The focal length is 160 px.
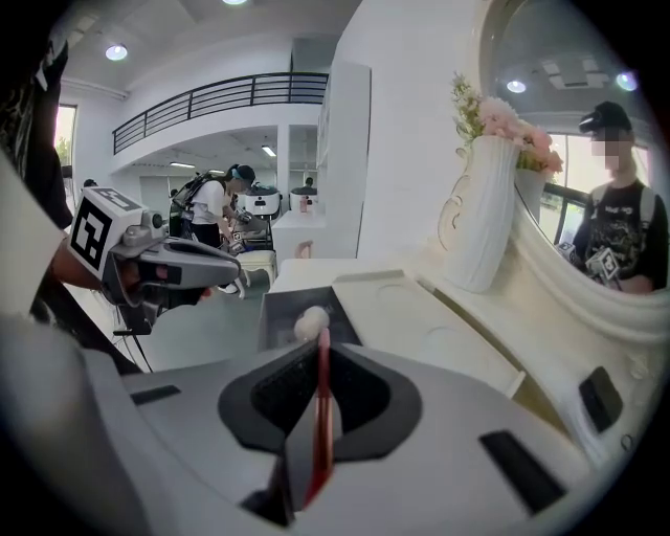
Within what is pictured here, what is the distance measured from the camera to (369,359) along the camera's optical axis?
3.15 inches

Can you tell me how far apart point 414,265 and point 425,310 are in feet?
0.448

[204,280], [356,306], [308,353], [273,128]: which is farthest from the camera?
[273,128]

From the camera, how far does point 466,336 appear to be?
0.141 meters

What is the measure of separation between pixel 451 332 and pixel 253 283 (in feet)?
6.171

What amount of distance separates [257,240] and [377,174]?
6.020 ft

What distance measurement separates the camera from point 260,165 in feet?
10.602

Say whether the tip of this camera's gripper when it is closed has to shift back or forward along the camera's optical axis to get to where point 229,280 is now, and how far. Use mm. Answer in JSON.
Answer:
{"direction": "forward", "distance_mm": 52}

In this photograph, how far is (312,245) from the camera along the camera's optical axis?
1.075 m

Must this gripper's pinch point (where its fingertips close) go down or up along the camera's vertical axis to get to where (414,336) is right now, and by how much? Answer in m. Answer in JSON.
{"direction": "down", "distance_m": 0.023}

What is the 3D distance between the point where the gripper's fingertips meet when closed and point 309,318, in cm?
10.5

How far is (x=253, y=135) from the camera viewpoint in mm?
2564

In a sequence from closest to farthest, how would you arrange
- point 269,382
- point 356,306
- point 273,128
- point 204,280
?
point 269,382
point 204,280
point 356,306
point 273,128

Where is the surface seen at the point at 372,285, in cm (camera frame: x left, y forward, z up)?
(-7.0, 24.5, -2.8)

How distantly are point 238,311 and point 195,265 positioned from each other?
4.685ft

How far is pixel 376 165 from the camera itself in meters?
0.756

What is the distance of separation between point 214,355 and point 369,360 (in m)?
1.303

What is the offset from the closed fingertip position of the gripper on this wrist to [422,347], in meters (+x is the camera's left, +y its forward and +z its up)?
(-0.105, 0.033, -0.029)

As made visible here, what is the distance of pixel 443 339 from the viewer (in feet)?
0.469

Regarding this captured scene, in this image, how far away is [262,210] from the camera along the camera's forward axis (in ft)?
7.160

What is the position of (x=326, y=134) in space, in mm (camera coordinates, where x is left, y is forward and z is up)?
(12, 933, 951)

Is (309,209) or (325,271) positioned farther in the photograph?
(309,209)

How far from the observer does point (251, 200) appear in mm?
2075

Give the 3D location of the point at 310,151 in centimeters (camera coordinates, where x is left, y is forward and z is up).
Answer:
(37.7, 295.7, 251.8)

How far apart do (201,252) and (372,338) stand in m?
0.213

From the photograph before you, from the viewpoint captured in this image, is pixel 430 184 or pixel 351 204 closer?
pixel 430 184

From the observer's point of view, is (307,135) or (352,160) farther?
(307,135)
